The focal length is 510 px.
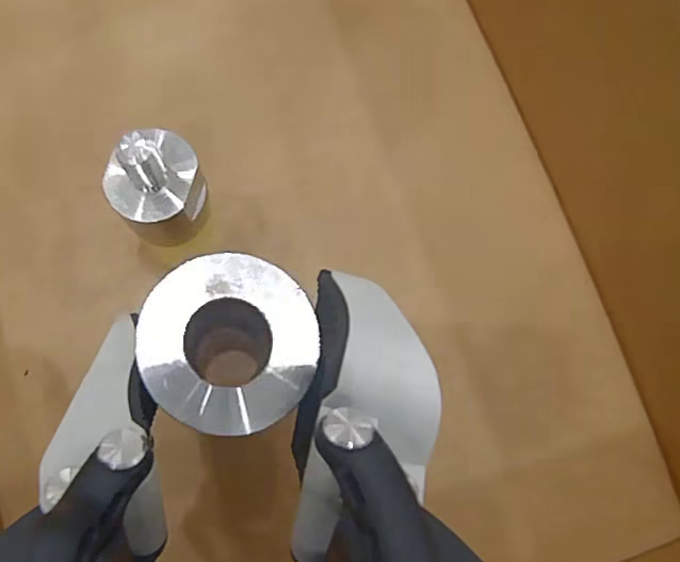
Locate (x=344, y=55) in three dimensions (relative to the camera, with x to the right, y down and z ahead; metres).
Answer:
(0.001, -0.077, 0.183)

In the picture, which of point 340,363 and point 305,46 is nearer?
point 340,363

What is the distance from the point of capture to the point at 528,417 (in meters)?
0.162

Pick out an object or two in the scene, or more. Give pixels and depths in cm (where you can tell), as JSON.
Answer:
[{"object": "silver metal ring", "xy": [227, 357]}, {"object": "cardboard box", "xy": [329, 97], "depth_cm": 17.9}]

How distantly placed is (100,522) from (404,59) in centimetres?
17.0

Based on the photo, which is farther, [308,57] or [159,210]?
[308,57]

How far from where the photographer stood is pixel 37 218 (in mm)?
161

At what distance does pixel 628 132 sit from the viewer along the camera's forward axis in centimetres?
14.6

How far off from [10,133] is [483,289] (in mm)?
170

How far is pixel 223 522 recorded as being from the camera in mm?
146

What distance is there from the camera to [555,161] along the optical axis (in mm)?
173

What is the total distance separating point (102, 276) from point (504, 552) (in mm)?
151

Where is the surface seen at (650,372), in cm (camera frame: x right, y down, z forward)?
(9.0, 2.7, 16.0)

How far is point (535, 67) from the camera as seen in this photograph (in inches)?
6.65

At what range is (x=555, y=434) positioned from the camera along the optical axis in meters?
0.161

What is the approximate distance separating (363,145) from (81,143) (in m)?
0.097

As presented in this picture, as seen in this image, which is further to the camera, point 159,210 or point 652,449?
point 652,449

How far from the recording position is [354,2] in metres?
0.187
